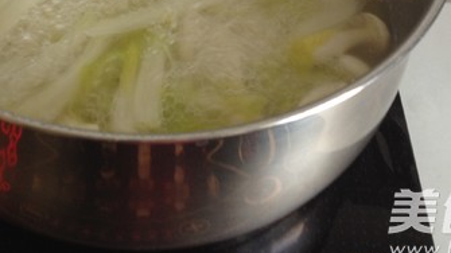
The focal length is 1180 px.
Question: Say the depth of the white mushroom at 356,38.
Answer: 54.9 cm.

